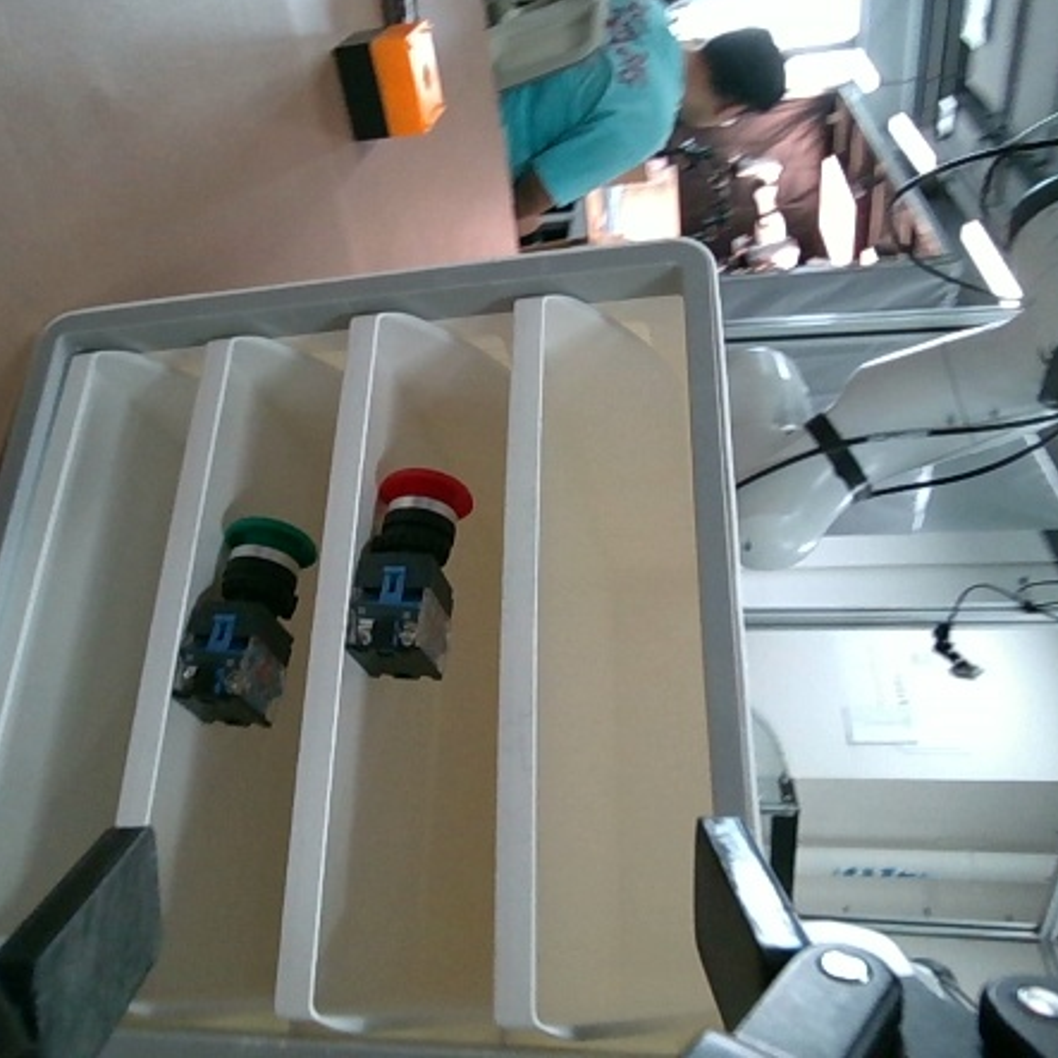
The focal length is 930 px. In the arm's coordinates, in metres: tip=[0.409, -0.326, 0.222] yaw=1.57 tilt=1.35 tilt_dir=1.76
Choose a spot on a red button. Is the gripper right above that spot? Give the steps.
Red button: pixel (402, 569)
Spot straight below the gripper: left of the image
Error right in the image ≈ 0.161 m
Error up in the image ≈ 0.052 m
Image right, in the arm's axes = (cos(yaw), sin(yaw)) = (cos(1.57), sin(1.57)) = (0.001, 1.000)
Image up, in the arm's axes = (-sin(yaw), cos(yaw)) = (-1.000, 0.001)
Move = error right · image right + error up · image up = 0.161 · (0.001, 1.000) + 0.052 · (-1.000, 0.001) = (-0.052, 0.161) m
Goal = tip + move = (0.409, -0.326) + (-0.052, 0.161) = (0.357, -0.165) m
Length of the move = √((-0.052)² + 0.161²) = 0.169 m
Lined up (within 0.02 m)? 0.169 ≥ 0.02, so no
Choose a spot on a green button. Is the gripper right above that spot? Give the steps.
Green button: pixel (240, 624)
Spot straight below the gripper: left of the image
Error right in the image ≈ 0.153 m
Error up in the image ≈ 0.033 m
Image right, in the arm's axes = (cos(yaw), sin(yaw)) = (cos(1.57), sin(1.57)) = (0.001, 1.000)
Image up, in the arm's axes = (-sin(yaw), cos(yaw)) = (-1.000, 0.001)
Move = error right · image right + error up · image up = 0.153 · (0.001, 1.000) + 0.033 · (-1.000, 0.001) = (-0.033, 0.153) m
Goal = tip + move = (0.409, -0.326) + (-0.033, 0.153) = (0.376, -0.173) m
Length of the move = √((-0.033)² + 0.153²) = 0.157 m
Lined up (within 0.02 m)? 0.157 ≥ 0.02, so no
